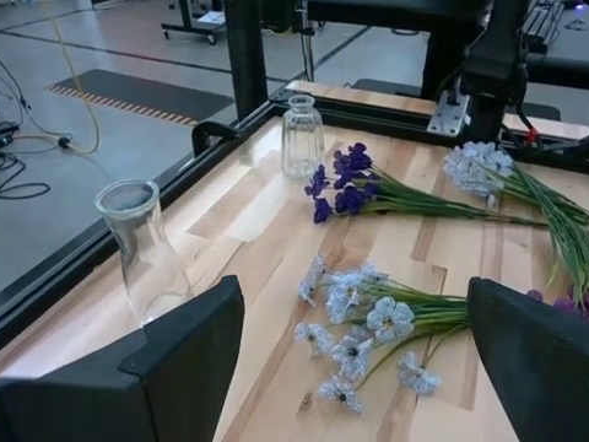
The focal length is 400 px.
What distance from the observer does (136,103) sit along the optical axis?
301.0cm

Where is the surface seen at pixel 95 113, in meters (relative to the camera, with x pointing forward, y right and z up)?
(2.882, -1.394, 0.754)

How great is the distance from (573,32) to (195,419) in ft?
4.015

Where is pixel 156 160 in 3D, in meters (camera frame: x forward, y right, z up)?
(2.368, -0.797, 0.353)

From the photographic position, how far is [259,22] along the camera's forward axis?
4.884ft

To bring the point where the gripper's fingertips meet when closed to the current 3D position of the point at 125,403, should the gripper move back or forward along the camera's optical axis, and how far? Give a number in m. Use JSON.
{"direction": "back", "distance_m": 0.053}

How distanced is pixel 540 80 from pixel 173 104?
103.37 inches

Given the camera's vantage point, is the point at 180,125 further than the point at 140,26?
No

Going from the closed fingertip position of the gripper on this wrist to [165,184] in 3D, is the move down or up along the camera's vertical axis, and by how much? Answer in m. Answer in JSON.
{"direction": "up", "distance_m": 0.069}

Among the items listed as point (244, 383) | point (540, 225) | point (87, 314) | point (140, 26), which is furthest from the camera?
point (140, 26)

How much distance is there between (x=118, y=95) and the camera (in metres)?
3.140

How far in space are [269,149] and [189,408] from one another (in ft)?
1.952

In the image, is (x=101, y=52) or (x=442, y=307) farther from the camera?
(x=101, y=52)

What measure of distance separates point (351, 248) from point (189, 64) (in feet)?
11.889

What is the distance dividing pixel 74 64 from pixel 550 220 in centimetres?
420.5

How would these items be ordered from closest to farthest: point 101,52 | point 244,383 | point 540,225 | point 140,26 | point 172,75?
point 244,383 < point 540,225 < point 172,75 < point 101,52 < point 140,26

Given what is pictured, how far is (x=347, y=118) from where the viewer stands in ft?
2.299

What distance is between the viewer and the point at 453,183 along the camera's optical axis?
55.6cm

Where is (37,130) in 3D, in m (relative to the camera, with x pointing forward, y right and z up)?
(2.688, -1.667, 0.587)

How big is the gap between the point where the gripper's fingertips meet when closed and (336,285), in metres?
0.263

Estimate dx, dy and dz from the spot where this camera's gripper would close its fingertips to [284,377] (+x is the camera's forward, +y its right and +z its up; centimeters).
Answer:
(23.2, -2.6, -11.4)

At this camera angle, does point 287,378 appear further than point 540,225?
No

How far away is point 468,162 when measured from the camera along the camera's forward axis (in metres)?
0.534

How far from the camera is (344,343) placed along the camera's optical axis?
342 millimetres

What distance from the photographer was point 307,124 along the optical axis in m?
0.538

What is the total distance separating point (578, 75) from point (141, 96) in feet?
9.761

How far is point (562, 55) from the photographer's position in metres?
0.802
